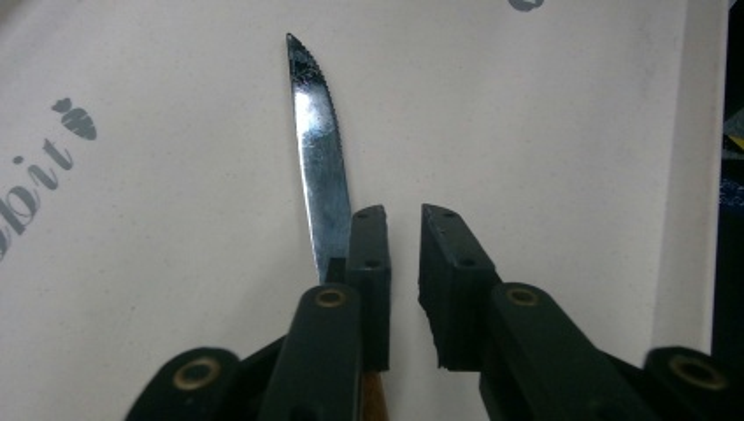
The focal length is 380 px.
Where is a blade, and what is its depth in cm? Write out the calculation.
Location: (318, 137)
Edge pixels: (300, 158), (340, 152)
Apparent size = √((340 − 300)² + (158 − 152)²) = 40 px
True size ≈ 1.4 cm
Depth = focal length × true size / apparent size = 380 × 1.4 / 40 = 13.3 cm
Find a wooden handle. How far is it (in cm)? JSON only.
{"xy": [372, 395], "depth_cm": 9.6}
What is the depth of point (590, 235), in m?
0.139
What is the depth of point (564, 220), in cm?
14.0
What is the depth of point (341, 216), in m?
0.130
